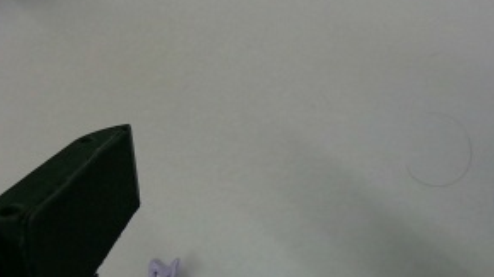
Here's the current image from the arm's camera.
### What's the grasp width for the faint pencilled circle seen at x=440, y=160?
~0.024 m

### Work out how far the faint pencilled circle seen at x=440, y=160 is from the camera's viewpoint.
~0.160 m

